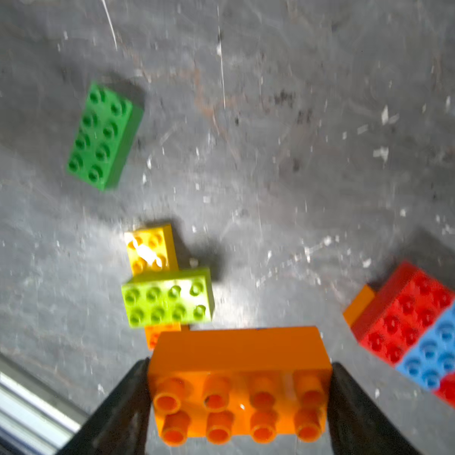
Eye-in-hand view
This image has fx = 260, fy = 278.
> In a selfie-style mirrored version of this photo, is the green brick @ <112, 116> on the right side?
Yes.
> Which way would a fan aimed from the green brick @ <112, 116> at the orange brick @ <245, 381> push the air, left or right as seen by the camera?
Right.
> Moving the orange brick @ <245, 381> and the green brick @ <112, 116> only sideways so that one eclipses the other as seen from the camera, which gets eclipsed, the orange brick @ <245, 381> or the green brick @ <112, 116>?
The green brick.
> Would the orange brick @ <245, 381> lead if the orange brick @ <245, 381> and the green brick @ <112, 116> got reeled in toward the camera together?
Yes.
